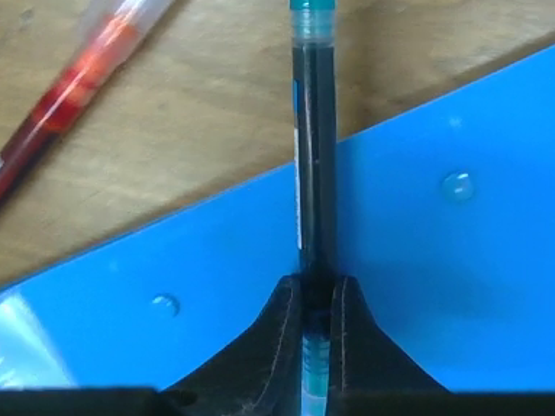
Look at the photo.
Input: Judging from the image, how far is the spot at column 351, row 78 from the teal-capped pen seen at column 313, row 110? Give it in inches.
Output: ~0.9 inches
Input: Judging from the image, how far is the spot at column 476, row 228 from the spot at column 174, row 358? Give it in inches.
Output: ~3.6 inches
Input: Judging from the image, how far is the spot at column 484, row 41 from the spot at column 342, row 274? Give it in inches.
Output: ~2.7 inches
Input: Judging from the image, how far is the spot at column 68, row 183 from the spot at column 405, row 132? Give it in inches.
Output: ~3.8 inches
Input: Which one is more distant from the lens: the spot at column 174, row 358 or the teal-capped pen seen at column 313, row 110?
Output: Probably the spot at column 174, row 358.
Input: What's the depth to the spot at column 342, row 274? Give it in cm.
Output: 14.8 centimetres or so.
